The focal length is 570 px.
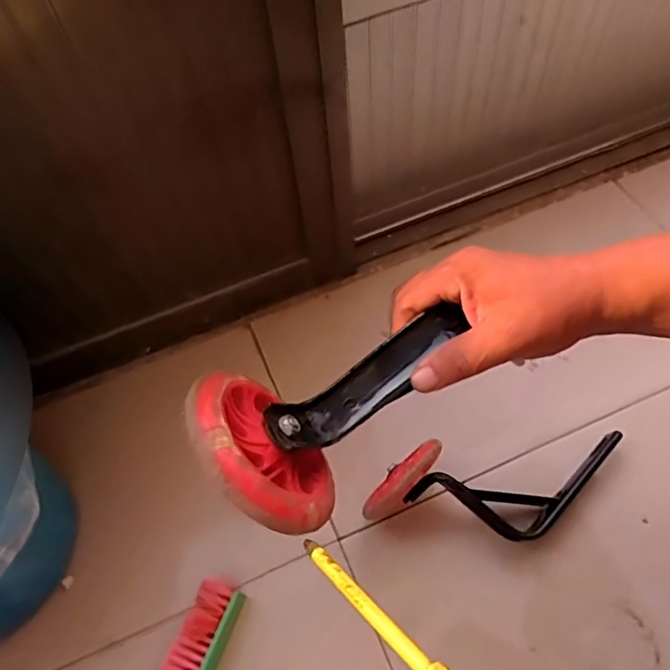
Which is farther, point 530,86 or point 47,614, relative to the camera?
point 530,86

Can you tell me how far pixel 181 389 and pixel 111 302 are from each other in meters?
0.154

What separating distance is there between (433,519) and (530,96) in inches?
25.83

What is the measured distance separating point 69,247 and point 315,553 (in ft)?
1.816

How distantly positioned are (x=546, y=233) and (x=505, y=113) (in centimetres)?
20.2

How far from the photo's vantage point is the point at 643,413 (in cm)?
64.8

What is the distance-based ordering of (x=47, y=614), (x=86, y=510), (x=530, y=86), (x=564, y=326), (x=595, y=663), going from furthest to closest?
(x=530, y=86)
(x=86, y=510)
(x=47, y=614)
(x=595, y=663)
(x=564, y=326)

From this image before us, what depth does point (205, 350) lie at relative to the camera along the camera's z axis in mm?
791

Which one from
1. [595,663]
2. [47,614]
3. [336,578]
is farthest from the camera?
[47,614]

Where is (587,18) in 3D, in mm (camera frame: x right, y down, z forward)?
(337, -423, 759)

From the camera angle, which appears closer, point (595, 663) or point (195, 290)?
point (595, 663)

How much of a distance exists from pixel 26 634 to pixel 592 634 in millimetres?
586

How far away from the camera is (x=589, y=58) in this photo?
2.745 ft

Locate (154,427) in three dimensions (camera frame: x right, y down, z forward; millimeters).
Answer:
(-243, 124, 765)

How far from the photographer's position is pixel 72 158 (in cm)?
60.6

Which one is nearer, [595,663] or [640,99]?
[595,663]

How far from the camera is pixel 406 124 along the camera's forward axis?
0.819 m

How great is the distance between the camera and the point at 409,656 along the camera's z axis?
202 mm

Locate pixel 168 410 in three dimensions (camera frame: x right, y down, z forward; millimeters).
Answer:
(-228, 104, 779)

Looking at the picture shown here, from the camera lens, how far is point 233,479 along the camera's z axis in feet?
0.944

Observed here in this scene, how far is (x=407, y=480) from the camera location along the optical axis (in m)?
0.549

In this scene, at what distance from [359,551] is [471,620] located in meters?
0.129

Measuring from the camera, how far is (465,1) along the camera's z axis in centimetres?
63.8
